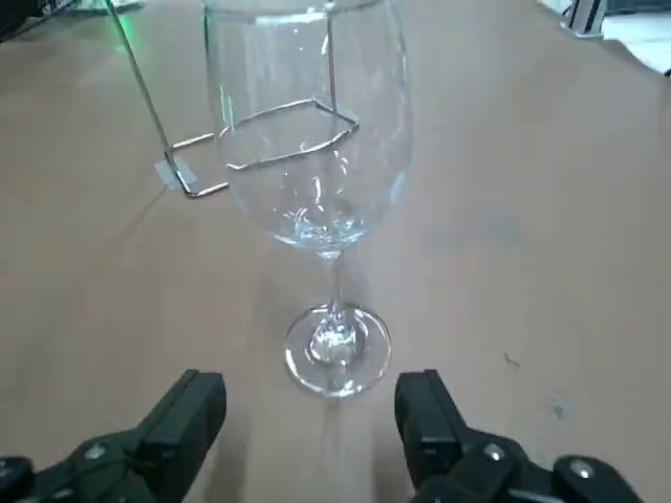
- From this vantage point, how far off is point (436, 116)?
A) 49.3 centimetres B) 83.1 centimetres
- A
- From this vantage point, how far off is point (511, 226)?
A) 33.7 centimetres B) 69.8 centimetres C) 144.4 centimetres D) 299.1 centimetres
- A
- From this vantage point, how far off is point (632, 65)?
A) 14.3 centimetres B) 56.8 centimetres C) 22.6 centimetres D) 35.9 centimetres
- B
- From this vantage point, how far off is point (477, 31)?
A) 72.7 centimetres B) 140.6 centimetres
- A
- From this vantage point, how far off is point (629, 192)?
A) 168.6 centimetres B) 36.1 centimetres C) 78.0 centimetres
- B
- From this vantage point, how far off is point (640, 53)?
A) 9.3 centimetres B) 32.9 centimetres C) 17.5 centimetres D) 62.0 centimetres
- D
